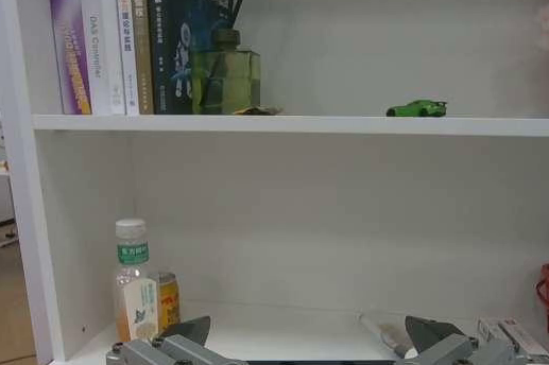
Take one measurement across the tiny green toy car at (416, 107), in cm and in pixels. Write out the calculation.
True size ≈ 7.2 cm
Edge pixels: (391, 107), (445, 109)
Size in pixels = √((445 − 391)² + (109 − 107)²) = 54 px
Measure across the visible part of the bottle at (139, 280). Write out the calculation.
True size ≈ 5.3 cm
Edge pixels: (115, 280), (154, 280)
Size in pixels = 154 − 115 = 39 px
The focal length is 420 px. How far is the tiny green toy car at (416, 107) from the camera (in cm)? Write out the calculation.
Depth = focal length × true size ÷ size in pixels = 420 × 7.2 ÷ 54 = 56.0 cm
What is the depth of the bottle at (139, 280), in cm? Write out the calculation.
Depth = focal length × true size ÷ size in pixels = 420 × 5.3 ÷ 39 = 57.1 cm
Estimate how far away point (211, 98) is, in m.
0.593
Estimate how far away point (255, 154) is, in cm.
72.6
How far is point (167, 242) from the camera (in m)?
0.793
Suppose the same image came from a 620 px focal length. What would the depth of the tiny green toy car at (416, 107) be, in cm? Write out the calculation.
Depth = focal length × true size ÷ size in pixels = 620 × 7.2 ÷ 54 = 82.7 cm
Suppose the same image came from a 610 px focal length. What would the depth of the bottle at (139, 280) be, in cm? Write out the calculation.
Depth = focal length × true size ÷ size in pixels = 610 × 5.3 ÷ 39 = 82.9 cm
